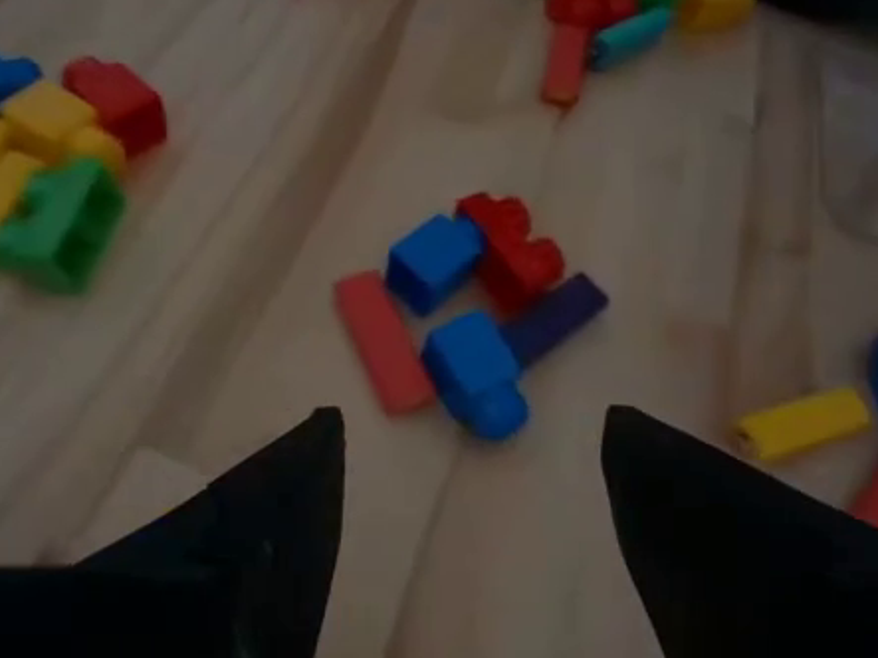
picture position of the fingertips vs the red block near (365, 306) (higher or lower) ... lower
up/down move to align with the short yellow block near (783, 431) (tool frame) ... down: 0.106 m
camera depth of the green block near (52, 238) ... 0.299 m
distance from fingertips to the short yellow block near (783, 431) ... 0.284 m
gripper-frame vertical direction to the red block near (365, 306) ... down
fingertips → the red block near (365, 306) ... 0.224 m
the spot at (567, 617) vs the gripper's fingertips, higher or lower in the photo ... lower
